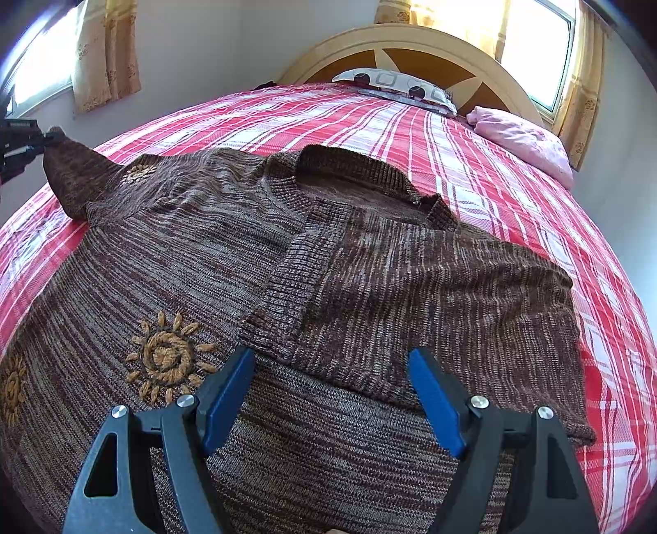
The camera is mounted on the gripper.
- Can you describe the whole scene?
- A brown knit sweater with embroidered tan flower or sun shapes lies on a bed with a red and white plaid cover, with one sleeve folded across its front. Two dark gripper fingers with blue pads reach in from the bottom, and part of another dark gripper shows at the left edge. Pillows rest near a rounded wooden headboard, with curtained windows behind.
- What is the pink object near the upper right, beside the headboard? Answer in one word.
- Pillow
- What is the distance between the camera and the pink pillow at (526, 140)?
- 74.3 centimeters or so.
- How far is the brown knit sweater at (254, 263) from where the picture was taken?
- Somewhere near 15.8 centimeters.
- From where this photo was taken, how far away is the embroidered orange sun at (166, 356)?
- Estimated at 10.7 centimeters.
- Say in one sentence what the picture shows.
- A wide-angle view shows gripper fingers in front of a brown knit garment spread out on a plaid-covered bed.
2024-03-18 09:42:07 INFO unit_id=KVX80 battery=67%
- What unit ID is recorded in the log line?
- The unit ID recorded is KVX80.
